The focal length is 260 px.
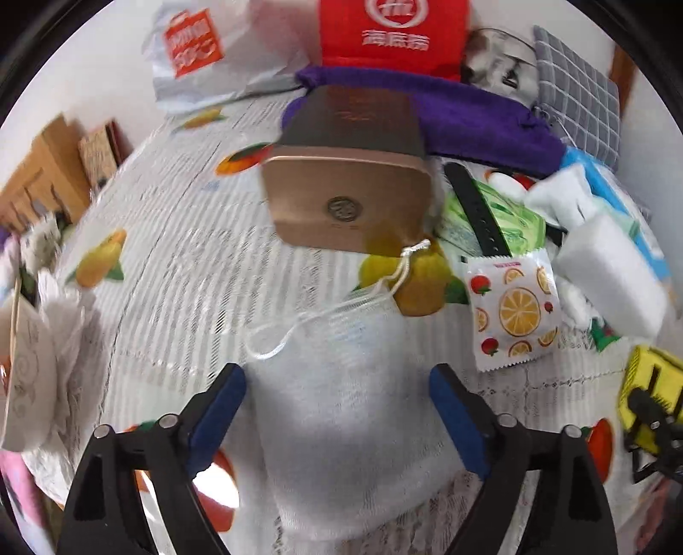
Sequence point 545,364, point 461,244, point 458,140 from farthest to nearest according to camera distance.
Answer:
point 458,140
point 461,244
point 545,364

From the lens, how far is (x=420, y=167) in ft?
0.32

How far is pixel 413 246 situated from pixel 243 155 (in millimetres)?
179

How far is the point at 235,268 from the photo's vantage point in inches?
5.80

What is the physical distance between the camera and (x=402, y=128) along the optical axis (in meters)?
0.11

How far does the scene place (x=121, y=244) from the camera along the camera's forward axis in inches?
6.41

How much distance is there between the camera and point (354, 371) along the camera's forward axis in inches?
4.66

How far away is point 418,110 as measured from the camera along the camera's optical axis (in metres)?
0.26

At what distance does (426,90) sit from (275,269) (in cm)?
36.9

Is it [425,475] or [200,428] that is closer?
[200,428]

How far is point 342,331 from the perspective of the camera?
0.13 metres

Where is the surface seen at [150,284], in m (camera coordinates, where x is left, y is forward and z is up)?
(0.124, 0.143, 0.008)

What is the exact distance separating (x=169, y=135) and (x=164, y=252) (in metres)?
0.24

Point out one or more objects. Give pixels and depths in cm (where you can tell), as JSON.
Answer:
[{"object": "white mesh drawstring pouch", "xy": [342, 384]}, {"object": "orange-print sachet", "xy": [512, 308], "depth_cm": 11.7}, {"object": "purple towel", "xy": [470, 115], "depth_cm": 26.5}, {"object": "Miniso bag", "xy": [197, 56]}, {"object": "bowl", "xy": [26, 376]}]

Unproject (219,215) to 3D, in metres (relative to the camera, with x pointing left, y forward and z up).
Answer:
(0.085, 0.170, 0.059)

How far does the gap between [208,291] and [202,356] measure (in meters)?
0.04

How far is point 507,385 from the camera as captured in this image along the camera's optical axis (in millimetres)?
112

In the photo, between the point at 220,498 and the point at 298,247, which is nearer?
the point at 220,498
